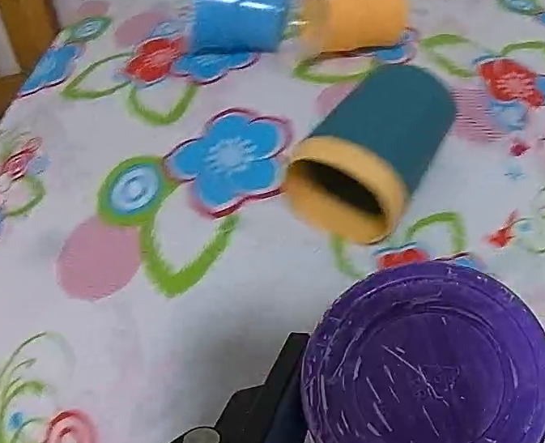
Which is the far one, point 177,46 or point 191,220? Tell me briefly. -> Probably point 177,46.
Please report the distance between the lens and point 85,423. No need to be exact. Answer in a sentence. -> Point 85,423 sits about 22 cm away.
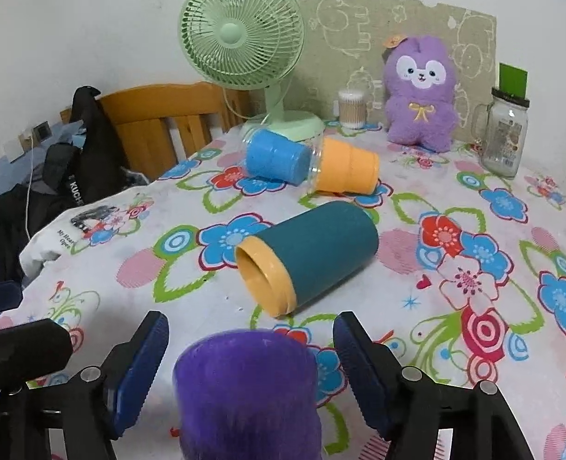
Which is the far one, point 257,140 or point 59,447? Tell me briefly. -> Probably point 257,140.
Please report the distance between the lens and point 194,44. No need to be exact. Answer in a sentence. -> Point 194,44 sits about 41 cm away.
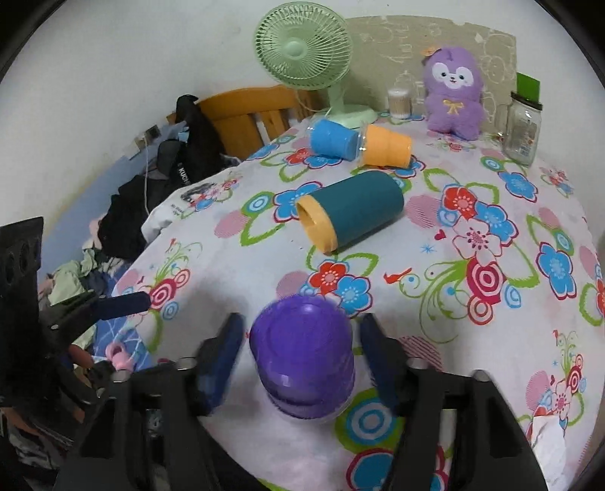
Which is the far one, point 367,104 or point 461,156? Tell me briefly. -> Probably point 367,104.
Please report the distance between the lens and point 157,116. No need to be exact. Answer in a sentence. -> Point 157,116 sits about 100 cm away.
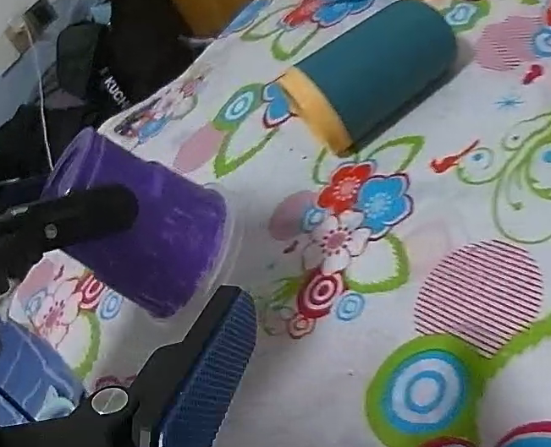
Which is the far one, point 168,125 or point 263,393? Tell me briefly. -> Probably point 168,125.
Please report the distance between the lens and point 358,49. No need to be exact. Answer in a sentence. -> Point 358,49 sits about 31 cm away.
